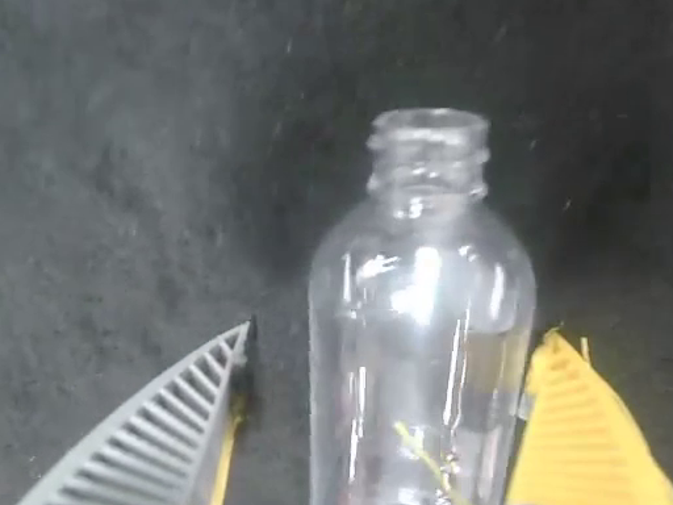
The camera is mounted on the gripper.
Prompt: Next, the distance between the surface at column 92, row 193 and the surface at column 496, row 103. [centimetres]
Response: around 9.0 cm

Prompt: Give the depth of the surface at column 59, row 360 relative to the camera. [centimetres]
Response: around 15.1 cm

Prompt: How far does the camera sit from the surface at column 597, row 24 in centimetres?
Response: around 11.6 cm

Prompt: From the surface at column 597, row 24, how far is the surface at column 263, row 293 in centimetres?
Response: around 8.9 cm

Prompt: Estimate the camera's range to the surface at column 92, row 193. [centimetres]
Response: around 13.4 cm

